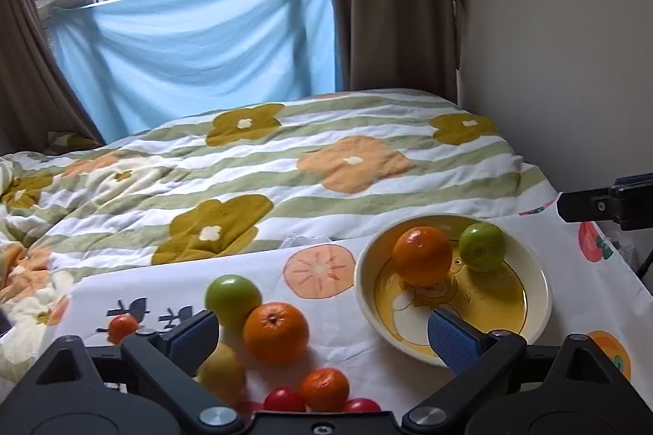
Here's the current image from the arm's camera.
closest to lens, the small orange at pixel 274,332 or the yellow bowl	the small orange
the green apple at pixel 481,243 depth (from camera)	34.0 cm
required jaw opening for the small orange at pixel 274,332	5.8 cm
